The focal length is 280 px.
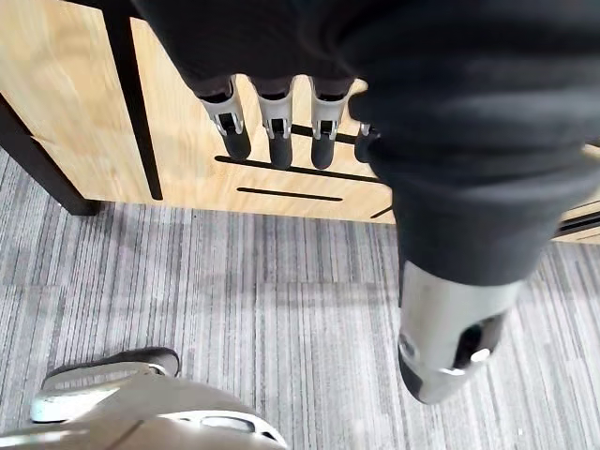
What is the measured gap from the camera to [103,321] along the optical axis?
0.600 metres

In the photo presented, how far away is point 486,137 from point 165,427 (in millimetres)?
198

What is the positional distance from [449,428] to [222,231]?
0.812m

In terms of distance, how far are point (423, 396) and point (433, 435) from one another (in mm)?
863

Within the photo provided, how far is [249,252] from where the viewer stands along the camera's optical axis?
2.416ft

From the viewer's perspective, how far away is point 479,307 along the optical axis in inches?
2.62

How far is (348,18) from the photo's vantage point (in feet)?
0.168

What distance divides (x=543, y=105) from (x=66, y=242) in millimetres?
814

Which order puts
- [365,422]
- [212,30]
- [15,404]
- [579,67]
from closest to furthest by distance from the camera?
[579,67] → [212,30] → [15,404] → [365,422]

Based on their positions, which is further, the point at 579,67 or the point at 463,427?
the point at 463,427

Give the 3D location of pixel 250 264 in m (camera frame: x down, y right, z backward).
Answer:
(0.081, -0.148, -0.727)

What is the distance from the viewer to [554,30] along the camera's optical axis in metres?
0.039

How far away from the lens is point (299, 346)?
27.84 inches

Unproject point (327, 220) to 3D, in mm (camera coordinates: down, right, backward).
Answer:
(-37, 57, -830)

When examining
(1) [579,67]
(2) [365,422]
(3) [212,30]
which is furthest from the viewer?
(2) [365,422]

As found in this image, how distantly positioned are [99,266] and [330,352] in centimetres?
57.8

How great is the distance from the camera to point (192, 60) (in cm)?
7.9

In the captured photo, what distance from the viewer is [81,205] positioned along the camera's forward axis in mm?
594

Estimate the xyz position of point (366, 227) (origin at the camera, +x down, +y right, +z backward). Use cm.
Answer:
(-1.9, 17.7, -86.6)

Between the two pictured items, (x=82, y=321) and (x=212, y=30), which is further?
(x=82, y=321)

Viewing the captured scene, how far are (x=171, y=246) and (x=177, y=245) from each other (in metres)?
0.014

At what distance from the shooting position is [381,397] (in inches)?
28.95
